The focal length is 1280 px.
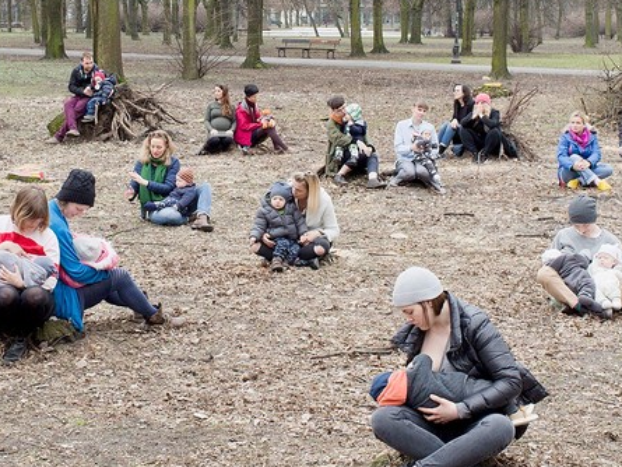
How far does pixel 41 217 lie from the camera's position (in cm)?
754

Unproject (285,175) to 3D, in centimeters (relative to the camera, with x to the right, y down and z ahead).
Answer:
(-32, -72, 1581)

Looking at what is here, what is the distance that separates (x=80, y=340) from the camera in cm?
809

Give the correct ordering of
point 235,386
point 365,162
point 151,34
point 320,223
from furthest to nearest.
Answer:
point 151,34, point 365,162, point 320,223, point 235,386

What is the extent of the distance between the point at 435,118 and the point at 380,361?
50.4 ft

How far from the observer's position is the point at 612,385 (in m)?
7.47

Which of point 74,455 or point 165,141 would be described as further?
point 165,141

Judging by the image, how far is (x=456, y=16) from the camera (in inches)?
2009

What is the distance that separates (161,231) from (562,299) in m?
4.56

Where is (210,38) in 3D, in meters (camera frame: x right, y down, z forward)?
(-2.94, -5.68, 37.00)

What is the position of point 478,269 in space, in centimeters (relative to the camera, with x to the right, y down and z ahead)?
(139, 30, 1071)

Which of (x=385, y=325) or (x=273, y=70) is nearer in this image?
(x=385, y=325)

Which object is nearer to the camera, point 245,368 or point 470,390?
point 470,390

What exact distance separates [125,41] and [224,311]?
5001cm

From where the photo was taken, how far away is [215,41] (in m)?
38.0

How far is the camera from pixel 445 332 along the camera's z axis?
17.6 feet

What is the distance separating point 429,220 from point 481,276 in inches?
107

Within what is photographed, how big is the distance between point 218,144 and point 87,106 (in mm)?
2332

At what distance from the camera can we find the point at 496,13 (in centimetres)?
3013

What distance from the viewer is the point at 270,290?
32.3ft

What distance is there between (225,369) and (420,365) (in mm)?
2490

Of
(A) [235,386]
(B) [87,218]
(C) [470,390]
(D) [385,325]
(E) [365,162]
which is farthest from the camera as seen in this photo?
(E) [365,162]

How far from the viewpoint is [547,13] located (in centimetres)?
7181
